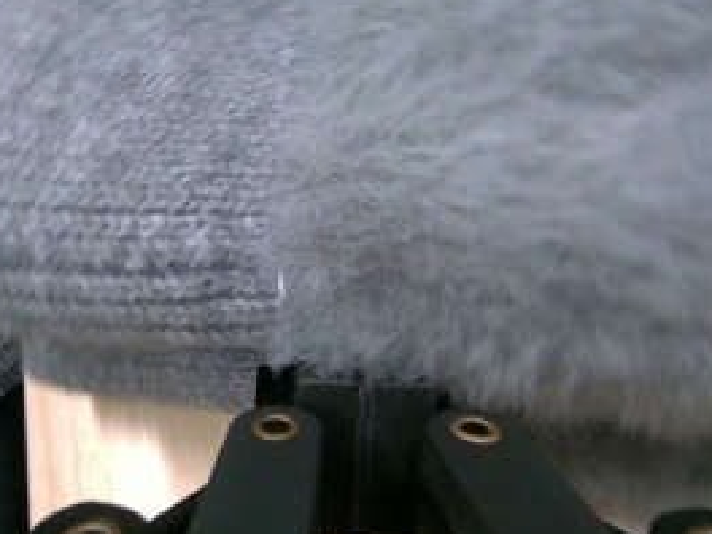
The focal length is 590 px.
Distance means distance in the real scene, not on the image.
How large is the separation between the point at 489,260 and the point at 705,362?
0.03 metres

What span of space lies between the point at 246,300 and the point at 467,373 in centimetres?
3.4

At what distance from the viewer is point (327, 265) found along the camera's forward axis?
8.7 centimetres

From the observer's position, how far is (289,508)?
56mm

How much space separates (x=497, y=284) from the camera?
8.6 centimetres

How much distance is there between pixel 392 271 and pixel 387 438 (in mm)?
24

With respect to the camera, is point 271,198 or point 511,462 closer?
point 511,462

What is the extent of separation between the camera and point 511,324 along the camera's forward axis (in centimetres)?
8.6

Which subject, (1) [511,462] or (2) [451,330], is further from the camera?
(2) [451,330]

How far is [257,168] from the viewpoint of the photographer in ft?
0.30

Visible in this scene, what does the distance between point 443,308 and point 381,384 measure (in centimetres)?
1.4

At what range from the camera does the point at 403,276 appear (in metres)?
0.09

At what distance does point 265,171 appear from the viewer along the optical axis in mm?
92

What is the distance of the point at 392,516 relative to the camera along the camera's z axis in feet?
0.26

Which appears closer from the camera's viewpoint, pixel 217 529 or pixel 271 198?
pixel 217 529

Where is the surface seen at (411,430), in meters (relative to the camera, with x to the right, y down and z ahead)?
(0.007, 0.022, 0.080)

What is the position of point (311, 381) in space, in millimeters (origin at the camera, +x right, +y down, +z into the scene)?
(-6, 16, 80)

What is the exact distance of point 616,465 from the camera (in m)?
0.10

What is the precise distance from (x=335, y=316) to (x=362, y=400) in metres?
0.01

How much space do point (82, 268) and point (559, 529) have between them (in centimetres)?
7.2

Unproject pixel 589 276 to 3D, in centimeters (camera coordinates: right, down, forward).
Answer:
(3.6, 0.2, 9.7)
